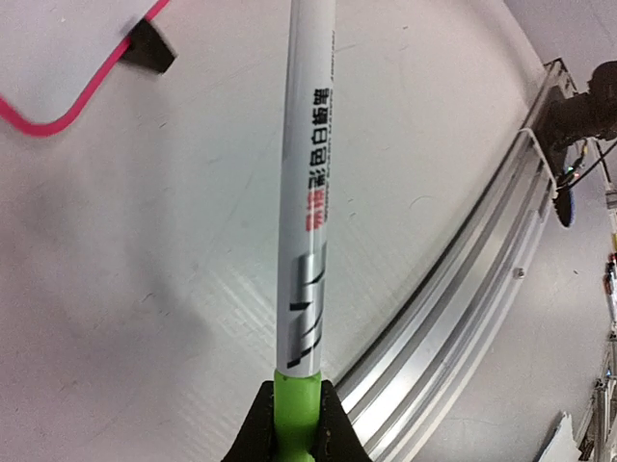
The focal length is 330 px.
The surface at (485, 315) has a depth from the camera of 231 mm.
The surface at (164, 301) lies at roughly 151 mm from the camera.
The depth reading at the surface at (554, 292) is 300 mm.
